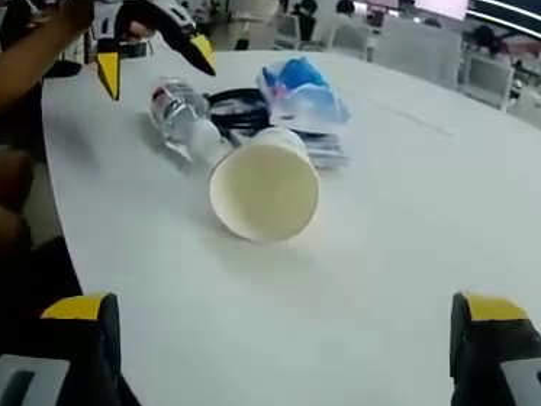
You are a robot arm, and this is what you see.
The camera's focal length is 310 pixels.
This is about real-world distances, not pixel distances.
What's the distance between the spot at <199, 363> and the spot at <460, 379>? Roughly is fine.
~13 centimeters
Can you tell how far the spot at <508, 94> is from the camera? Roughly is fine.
~186 centimeters
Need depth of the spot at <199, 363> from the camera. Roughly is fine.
~15 centimeters
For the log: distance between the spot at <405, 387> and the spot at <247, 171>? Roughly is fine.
~17 centimeters
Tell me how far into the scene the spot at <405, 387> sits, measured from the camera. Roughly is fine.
~14 centimeters
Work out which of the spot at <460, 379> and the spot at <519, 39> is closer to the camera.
the spot at <460, 379>
